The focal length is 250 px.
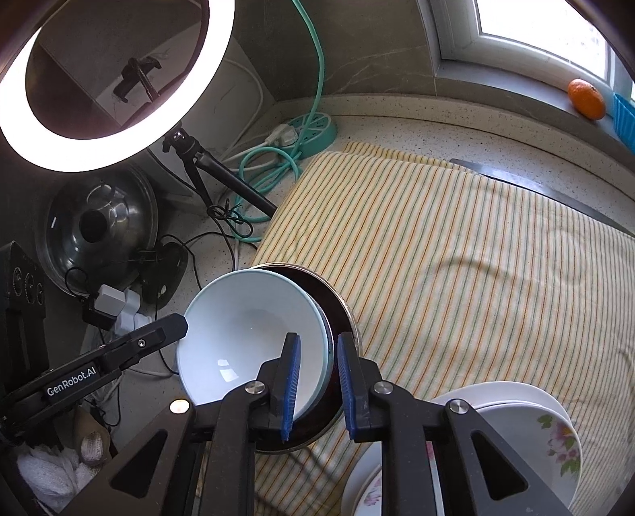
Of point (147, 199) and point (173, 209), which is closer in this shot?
point (147, 199)

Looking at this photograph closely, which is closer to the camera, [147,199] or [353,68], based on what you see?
[353,68]

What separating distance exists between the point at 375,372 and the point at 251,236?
1.003ft

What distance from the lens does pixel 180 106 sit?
205 millimetres

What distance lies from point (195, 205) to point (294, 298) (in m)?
0.354

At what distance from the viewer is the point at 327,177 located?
1.044 feet

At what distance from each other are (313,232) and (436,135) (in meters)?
0.266

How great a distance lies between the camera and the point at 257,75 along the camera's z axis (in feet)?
1.373

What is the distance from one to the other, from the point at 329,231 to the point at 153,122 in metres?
0.232

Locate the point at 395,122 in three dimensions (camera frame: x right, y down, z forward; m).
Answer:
(0.138, -0.244, 0.382)

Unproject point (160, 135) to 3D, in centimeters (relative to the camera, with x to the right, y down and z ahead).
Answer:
(-16.8, -13.7, 20.6)

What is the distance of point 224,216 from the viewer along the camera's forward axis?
0.321m

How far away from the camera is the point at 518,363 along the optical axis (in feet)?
0.470

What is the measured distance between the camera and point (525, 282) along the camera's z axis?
0.168 m

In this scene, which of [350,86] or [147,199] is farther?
[147,199]

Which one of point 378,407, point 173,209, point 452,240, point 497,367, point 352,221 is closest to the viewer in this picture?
point 378,407

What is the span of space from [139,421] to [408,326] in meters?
0.468

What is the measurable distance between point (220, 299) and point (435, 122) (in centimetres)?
42.1

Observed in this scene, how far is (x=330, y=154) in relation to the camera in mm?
336

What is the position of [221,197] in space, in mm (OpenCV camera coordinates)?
(-185, -119, 450)

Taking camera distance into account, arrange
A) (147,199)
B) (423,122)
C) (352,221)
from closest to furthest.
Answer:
(352,221) → (423,122) → (147,199)

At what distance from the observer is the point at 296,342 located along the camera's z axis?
108 mm

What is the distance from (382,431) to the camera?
0.201ft
